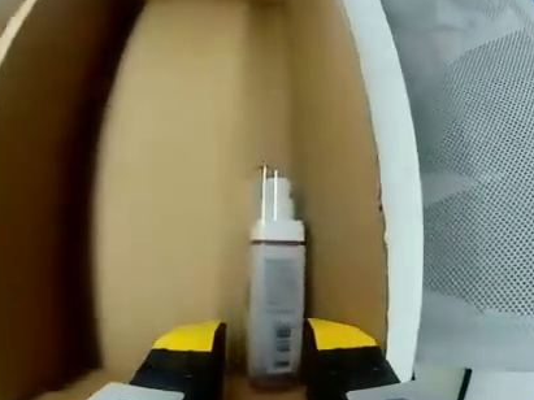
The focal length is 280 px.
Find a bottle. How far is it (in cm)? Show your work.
Pixel: (277, 235)
Endpoints: (250, 276), (304, 278)
Apparent span = √((304 − 250)² + (278 − 276)²) = 54 px
Physical span ≈ 2.6 cm
Distance from the camera = focal length × physical span ÷ apparent span = 280 × 2.6 ÷ 54 = 13.5 cm
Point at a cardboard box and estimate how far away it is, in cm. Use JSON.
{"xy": [182, 57], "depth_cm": 17.1}
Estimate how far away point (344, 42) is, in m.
0.103
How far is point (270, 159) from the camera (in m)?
0.168
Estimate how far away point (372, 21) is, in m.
0.224
